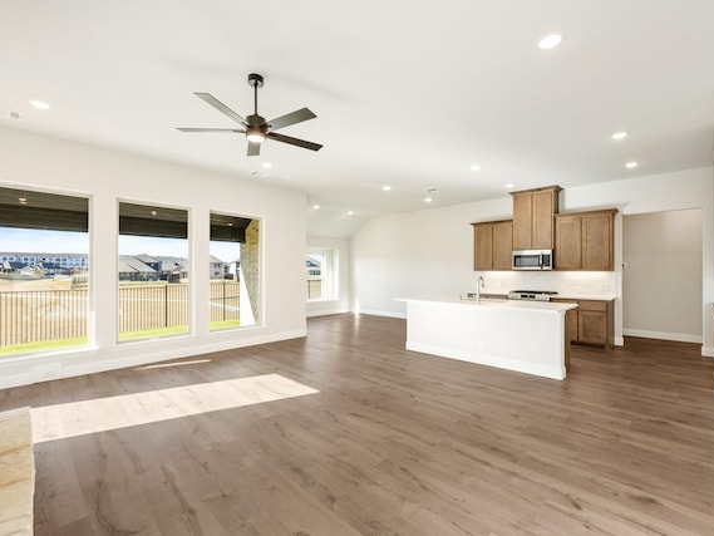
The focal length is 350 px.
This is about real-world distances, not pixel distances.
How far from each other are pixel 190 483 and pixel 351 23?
323 cm

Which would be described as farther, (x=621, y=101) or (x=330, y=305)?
(x=330, y=305)

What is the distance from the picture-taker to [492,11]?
224 cm

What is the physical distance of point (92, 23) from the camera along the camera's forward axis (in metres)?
2.38

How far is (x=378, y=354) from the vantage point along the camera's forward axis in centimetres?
577

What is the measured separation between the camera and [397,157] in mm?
5112

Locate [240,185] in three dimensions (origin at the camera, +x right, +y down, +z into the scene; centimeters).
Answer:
(-208, -148, 635)

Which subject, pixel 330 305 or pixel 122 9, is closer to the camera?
pixel 122 9

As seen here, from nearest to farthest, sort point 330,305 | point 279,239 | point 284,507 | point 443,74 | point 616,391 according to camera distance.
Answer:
point 284,507 < point 443,74 < point 616,391 < point 279,239 < point 330,305

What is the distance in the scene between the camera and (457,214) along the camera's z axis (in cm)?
888

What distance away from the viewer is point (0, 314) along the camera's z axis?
4340mm

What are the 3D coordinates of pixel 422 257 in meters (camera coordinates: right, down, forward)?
(1.78, -0.27, 9.66)

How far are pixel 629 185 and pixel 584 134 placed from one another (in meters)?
2.98

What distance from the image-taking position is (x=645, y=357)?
550 centimetres

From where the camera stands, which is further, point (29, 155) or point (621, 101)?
point (29, 155)

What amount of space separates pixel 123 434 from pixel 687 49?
5.39m

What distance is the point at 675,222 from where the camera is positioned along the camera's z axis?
6.80 meters

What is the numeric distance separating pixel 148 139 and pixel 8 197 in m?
1.84

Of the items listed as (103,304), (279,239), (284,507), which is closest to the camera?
(284,507)

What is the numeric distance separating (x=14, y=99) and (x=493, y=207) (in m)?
7.98

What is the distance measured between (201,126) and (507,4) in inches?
129

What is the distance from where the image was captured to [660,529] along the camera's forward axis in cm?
191

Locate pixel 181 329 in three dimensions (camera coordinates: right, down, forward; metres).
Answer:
(-2.88, 1.01, 5.84)
